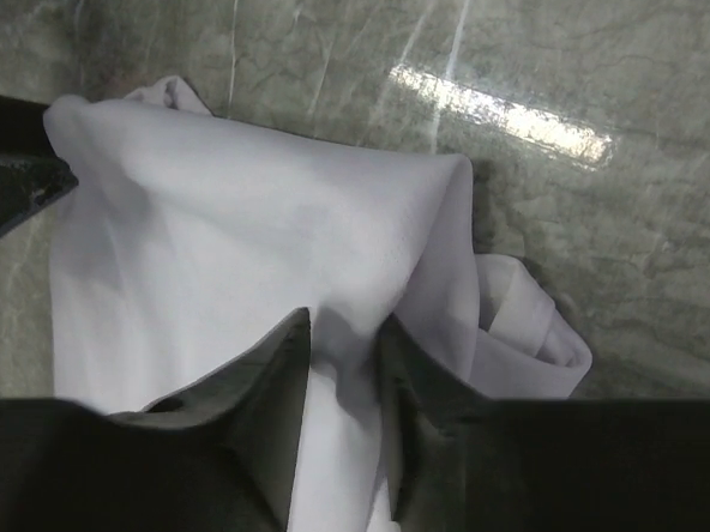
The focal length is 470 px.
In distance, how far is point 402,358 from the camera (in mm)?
99

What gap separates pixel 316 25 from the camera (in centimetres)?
16.3

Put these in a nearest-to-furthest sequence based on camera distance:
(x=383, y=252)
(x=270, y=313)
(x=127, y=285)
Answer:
(x=383, y=252) → (x=270, y=313) → (x=127, y=285)

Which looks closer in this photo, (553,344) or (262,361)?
(262,361)

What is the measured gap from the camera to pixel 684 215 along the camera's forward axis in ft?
0.36

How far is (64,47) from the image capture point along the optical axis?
0.27 meters

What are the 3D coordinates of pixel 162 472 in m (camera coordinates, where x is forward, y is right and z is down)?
(0.048, -0.020, 0.021)

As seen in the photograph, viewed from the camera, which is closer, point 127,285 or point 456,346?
point 456,346

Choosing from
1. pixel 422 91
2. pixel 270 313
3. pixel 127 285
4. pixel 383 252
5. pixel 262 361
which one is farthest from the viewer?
pixel 127 285

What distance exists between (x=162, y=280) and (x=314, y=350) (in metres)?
0.10

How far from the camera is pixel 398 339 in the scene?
11.2 cm

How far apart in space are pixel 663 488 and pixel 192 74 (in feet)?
0.73

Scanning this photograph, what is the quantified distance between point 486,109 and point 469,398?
0.288 ft

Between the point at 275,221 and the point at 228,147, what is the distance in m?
0.03

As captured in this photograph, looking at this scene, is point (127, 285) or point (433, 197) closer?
point (433, 197)

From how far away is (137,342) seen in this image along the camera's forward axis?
226 mm

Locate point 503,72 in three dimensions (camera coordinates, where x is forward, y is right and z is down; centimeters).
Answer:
(12.8, 4.1, -5.3)

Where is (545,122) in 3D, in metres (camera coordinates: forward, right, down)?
(0.124, 0.051, -0.038)

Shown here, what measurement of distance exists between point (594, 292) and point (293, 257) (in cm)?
8.9

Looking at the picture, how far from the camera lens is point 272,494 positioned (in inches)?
3.47

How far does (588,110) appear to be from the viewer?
11.7cm

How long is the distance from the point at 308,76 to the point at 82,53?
0.17 m

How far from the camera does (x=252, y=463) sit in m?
0.07
